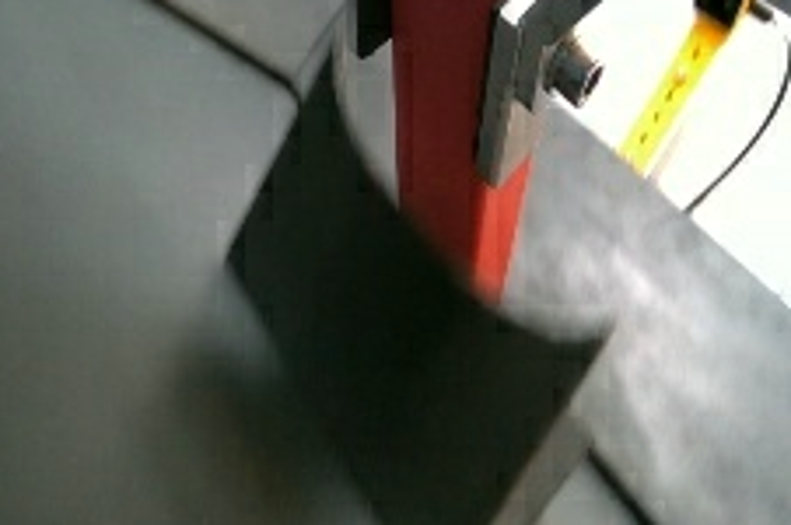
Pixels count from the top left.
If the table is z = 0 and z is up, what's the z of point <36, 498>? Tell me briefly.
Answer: Relative to the table, the height of point <36, 498> is 0.0 centimetres.
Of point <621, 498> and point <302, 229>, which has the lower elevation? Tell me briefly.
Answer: The one that's lower is point <621, 498>.
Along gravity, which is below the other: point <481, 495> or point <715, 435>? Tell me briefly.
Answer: The one that's lower is point <481, 495>.
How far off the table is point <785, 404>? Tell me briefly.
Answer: Relative to the table, the height of point <785, 404> is 9.4 centimetres.
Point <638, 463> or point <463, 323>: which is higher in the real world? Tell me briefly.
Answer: Of point <638, 463> and point <463, 323>, point <463, 323> is higher.
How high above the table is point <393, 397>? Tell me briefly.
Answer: Point <393, 397> is 2.2 centimetres above the table.
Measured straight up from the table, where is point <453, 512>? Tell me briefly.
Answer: Relative to the table, the height of point <453, 512> is 1.8 centimetres.
